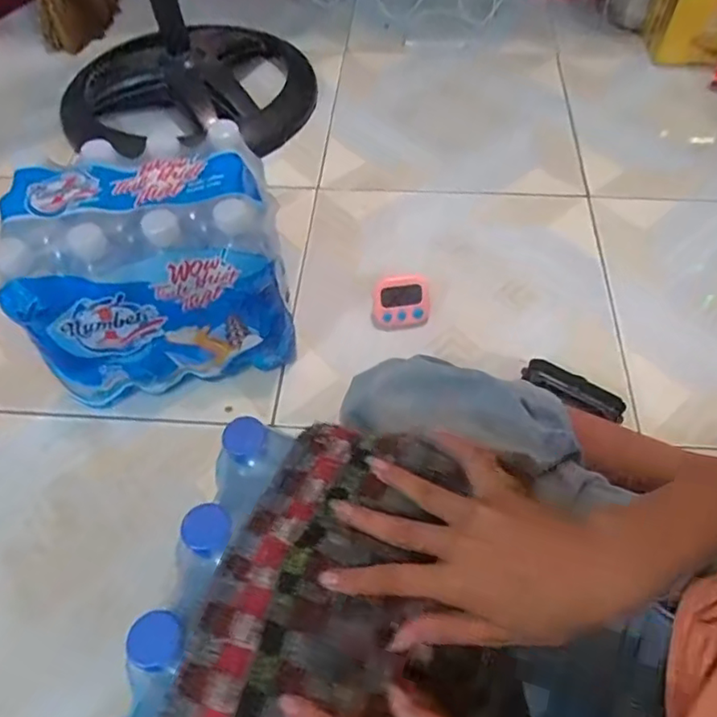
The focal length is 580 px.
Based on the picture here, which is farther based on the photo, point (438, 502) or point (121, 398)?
point (121, 398)

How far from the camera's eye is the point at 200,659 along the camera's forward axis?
310 millimetres

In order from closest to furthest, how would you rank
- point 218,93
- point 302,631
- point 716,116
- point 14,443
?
point 302,631 < point 14,443 < point 218,93 < point 716,116

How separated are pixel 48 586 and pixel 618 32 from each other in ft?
4.070

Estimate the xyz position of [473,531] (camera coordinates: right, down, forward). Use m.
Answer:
(0.061, 0.091, 0.305)

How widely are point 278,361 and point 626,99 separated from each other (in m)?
0.824

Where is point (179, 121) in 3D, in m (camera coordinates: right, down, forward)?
(-0.292, -0.388, 0.949)

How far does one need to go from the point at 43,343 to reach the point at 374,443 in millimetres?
371

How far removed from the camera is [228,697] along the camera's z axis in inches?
11.82

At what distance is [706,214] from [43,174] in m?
0.836

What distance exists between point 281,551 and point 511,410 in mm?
250

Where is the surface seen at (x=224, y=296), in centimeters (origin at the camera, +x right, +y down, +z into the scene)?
(-12.9, -6.1, 56.9)

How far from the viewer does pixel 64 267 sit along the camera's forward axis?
51.9 cm

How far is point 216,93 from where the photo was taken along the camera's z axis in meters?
0.911

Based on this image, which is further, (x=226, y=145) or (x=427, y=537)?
(x=226, y=145)

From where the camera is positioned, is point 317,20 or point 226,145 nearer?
point 226,145

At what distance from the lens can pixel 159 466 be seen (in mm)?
612

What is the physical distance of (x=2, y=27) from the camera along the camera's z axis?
1122 millimetres

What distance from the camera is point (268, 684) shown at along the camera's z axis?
30.4 cm

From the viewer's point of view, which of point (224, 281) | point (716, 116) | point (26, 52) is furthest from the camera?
point (26, 52)

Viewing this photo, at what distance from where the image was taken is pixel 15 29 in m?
1.125

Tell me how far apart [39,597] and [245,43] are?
3.024 feet

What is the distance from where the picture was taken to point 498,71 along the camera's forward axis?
1040 millimetres
